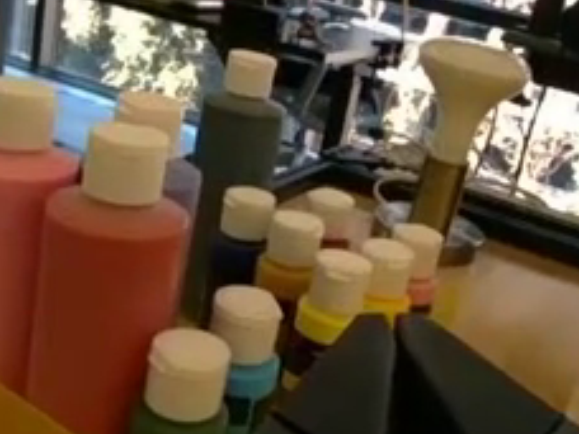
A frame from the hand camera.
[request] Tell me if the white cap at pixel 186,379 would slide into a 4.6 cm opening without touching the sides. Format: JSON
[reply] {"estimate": true}
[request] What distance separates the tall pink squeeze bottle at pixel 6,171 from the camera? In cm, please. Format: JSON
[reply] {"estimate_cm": 30}
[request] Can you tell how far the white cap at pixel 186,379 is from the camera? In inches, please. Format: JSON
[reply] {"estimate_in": 11}
